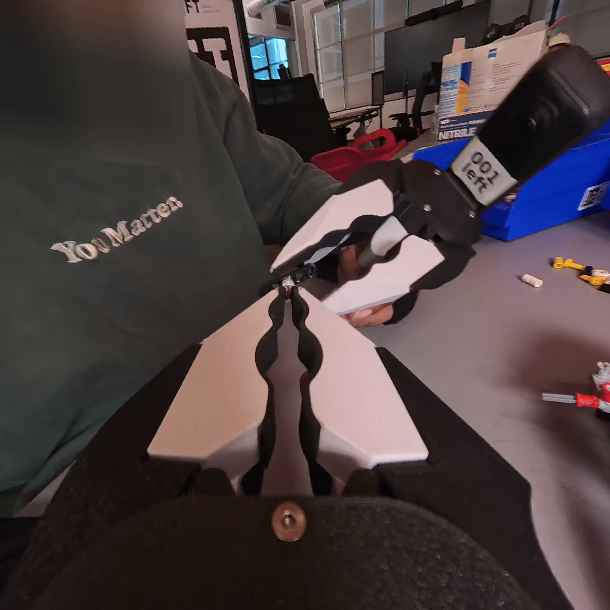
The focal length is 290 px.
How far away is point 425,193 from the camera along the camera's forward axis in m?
0.21

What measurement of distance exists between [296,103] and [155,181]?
3.547ft

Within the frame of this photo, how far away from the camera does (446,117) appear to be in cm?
92.8

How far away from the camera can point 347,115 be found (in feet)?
15.95

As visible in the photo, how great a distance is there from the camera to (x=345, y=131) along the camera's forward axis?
4.80m

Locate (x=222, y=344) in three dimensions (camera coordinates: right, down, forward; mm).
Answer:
(-27, 13, 94)

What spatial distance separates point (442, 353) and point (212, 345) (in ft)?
0.73

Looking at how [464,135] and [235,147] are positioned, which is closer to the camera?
[235,147]

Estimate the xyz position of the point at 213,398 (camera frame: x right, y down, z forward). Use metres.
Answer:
(-0.024, 0.025, 0.074)

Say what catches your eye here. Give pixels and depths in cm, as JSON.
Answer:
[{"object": "black beam", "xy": [299, 273], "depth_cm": 16.3}, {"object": "grey table", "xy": [507, 327], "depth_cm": 27.3}]

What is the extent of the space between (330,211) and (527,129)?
0.11m

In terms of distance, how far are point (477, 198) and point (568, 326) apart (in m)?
0.15

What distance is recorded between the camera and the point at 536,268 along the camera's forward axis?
349mm

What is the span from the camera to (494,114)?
0.18m

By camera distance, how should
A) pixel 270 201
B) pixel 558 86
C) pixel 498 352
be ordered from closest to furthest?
pixel 558 86 → pixel 498 352 → pixel 270 201

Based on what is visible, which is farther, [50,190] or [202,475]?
[50,190]

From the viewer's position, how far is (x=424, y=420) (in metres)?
0.07

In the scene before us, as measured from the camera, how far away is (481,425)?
0.20m
